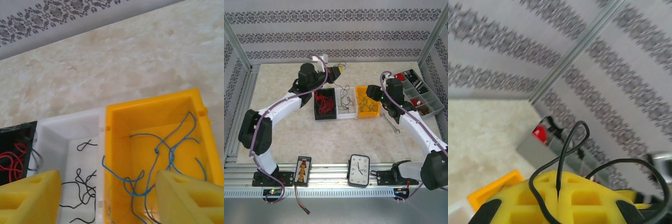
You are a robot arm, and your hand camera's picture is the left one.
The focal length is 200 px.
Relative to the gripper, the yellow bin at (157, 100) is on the right.
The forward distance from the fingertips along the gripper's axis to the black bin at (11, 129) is 21.6 cm.
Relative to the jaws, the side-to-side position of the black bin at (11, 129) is 16.2 cm left.
